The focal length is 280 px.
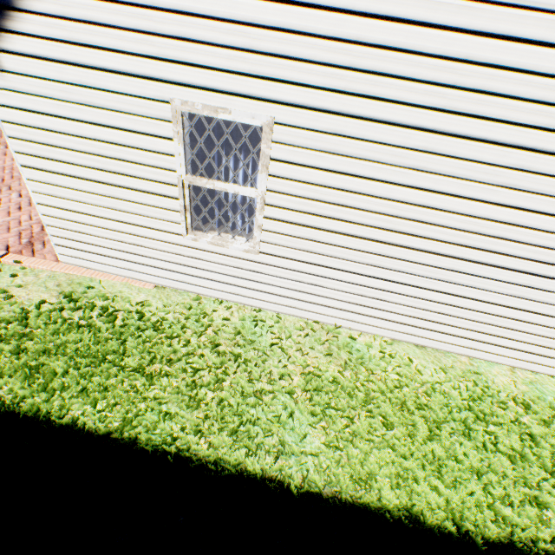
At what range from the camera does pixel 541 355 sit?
3775mm

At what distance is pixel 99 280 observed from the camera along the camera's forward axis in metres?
4.25

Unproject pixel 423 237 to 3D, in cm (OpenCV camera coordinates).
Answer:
(162, -45, 307)

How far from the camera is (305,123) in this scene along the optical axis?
2613 millimetres

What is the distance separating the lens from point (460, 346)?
3.95 metres

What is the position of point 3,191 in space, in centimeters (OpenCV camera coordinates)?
(-605, -191, 614)

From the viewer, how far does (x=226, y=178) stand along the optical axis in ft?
11.3

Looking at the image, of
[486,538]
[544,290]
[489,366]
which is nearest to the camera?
[486,538]

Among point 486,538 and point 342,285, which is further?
point 342,285

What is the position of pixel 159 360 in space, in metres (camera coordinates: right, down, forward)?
(-1.33, 0.94, 3.14)

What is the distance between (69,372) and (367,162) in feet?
12.4

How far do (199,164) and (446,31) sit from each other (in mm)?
2596

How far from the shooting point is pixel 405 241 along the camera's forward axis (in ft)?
10.3

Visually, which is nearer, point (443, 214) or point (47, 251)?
point (443, 214)

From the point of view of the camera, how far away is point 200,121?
121 inches

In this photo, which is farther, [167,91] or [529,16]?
[167,91]

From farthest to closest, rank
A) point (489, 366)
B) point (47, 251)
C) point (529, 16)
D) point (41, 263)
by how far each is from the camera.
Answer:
1. point (47, 251)
2. point (41, 263)
3. point (489, 366)
4. point (529, 16)

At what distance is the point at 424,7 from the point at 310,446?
12.3ft

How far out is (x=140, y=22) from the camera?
2.38m

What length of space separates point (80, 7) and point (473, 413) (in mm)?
5703

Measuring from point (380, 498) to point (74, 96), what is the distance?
4.84 m

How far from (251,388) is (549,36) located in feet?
12.8

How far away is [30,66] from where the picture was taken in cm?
275
